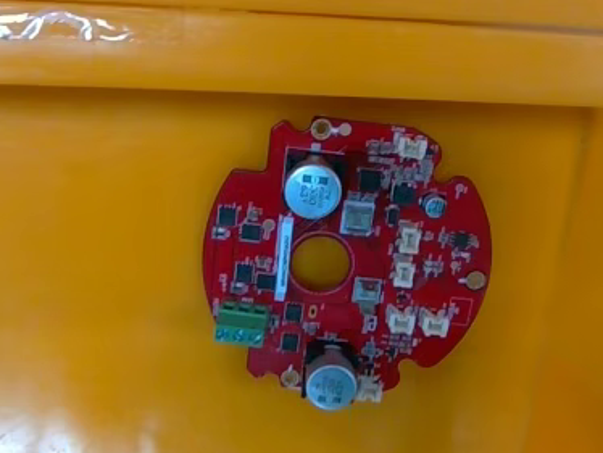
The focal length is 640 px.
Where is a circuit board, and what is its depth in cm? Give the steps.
Position in the image: (420, 263)
Edge pixels: (247, 354), (438, 163)
Span in the image = √((438 − 247)² + (354 − 163)²) = 270 px
Real span ≈ 8.6 cm
Distance from the camera = focal length × real span ÷ span in the image = 640 × 8.6 ÷ 270 = 20.4 cm
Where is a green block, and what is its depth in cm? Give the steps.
Position in the image: (232, 321)
Edge pixels: (216, 320), (267, 327)
Span in the image = √((267 − 216)² + (327 − 320)²) = 51 px
Real span ≈ 1.6 cm
Distance from the camera = focal length × real span ÷ span in the image = 640 × 1.6 ÷ 51 = 20.1 cm
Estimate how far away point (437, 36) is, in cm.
12.6
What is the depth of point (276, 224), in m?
0.196
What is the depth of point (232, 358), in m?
0.215
